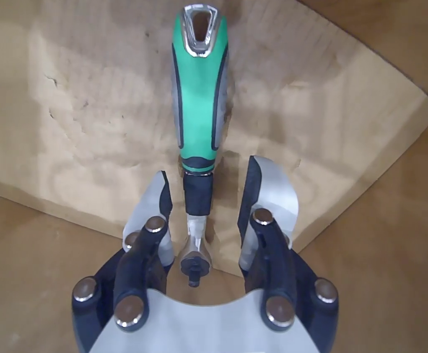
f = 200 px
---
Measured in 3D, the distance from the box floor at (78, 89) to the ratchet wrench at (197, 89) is 3.3 in.
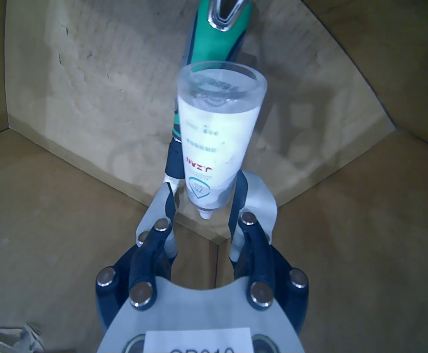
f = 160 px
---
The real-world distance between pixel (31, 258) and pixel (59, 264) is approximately 0.8 in.
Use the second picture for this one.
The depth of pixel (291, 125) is 4.8 in.
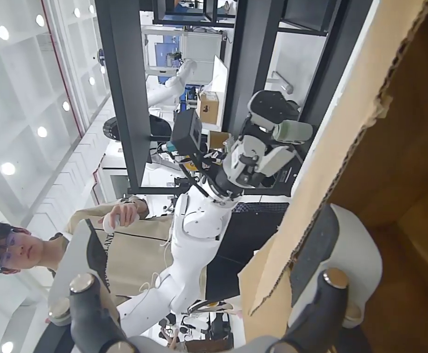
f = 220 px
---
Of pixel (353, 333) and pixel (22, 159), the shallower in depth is pixel (353, 333).
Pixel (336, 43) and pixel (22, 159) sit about 181.7 in from each other.
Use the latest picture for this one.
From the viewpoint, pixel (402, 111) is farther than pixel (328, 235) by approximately 1.8 in.
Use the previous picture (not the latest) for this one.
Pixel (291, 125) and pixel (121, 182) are 7.0 in apart.
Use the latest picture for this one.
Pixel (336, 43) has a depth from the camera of 31.1 in.
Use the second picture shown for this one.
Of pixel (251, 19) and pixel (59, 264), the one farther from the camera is pixel (59, 264).
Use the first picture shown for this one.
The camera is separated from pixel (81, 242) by 7.2 in.
